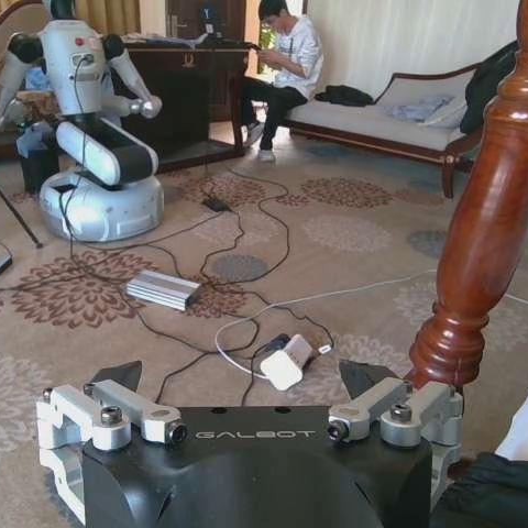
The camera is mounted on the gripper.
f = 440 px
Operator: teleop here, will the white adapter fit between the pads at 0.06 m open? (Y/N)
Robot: N.
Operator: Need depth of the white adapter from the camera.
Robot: 1.21 m.
